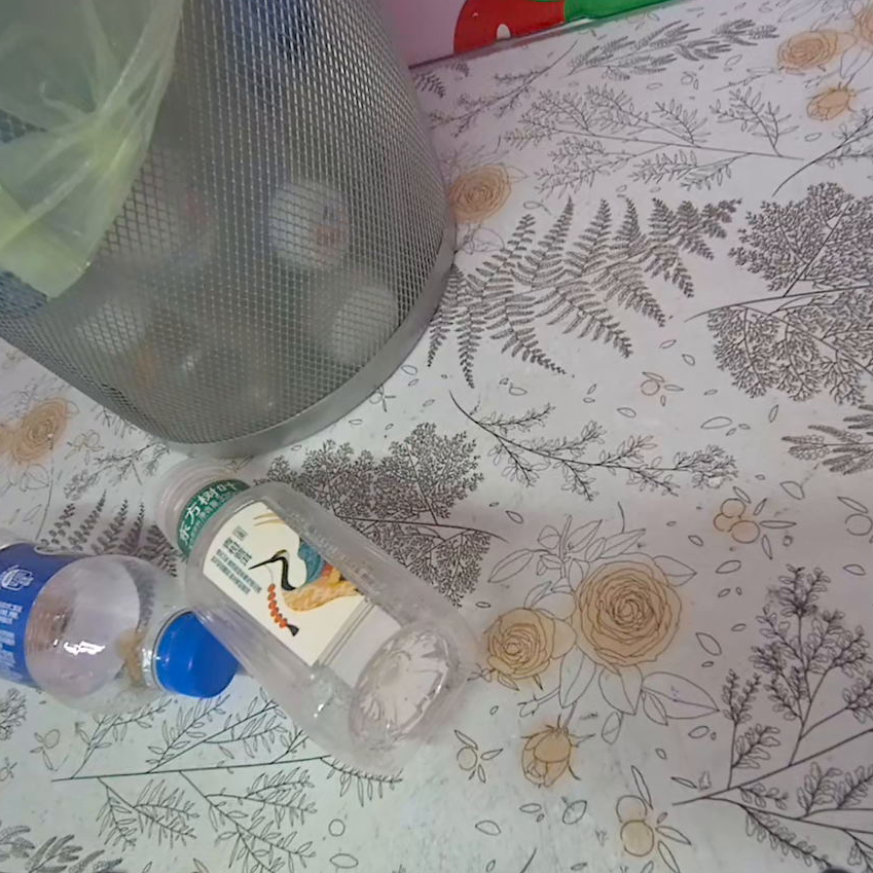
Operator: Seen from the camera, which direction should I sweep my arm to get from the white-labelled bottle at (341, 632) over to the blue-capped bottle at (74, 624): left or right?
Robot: Left.
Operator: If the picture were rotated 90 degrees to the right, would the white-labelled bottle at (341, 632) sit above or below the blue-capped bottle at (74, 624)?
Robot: Below.
